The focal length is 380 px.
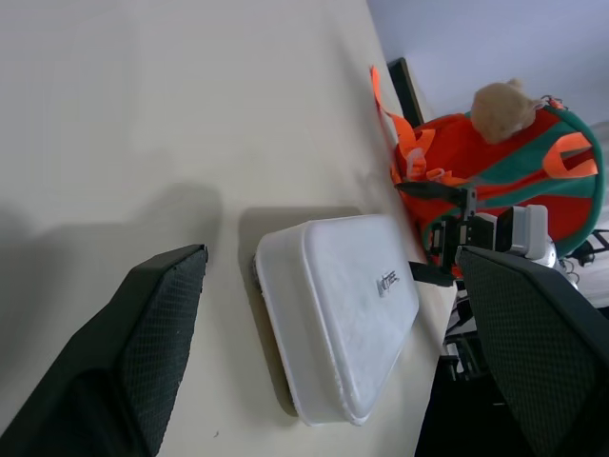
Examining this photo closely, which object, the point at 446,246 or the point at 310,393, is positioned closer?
the point at 310,393

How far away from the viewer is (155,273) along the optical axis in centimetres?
7.4

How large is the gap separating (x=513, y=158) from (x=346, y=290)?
0.397 m

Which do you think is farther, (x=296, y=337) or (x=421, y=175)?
(x=421, y=175)

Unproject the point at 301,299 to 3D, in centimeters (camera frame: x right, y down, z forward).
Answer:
(-0.1, 2.7, 14.4)

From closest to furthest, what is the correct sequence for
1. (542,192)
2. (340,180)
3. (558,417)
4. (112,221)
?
(558,417)
(112,221)
(340,180)
(542,192)

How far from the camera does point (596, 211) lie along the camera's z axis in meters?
0.452

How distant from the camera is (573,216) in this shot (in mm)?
472

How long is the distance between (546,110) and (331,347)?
0.456m

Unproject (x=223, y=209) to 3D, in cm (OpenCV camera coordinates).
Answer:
(-3.4, -0.8, 15.6)

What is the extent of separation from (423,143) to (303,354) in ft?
1.353

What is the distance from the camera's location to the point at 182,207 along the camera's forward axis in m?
0.135

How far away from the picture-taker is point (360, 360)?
15.2 cm

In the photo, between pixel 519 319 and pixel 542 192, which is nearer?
pixel 519 319

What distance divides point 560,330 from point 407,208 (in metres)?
0.435

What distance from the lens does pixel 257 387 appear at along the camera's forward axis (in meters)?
0.146

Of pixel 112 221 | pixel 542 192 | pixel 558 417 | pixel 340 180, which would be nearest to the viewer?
pixel 558 417

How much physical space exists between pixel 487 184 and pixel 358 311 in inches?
15.07

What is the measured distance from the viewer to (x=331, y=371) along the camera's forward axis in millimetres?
140

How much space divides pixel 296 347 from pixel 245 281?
35mm

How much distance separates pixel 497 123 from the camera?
0.439 meters

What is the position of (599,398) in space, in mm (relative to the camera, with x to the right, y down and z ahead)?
(44, 25, 55)

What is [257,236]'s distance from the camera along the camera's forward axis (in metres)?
0.174
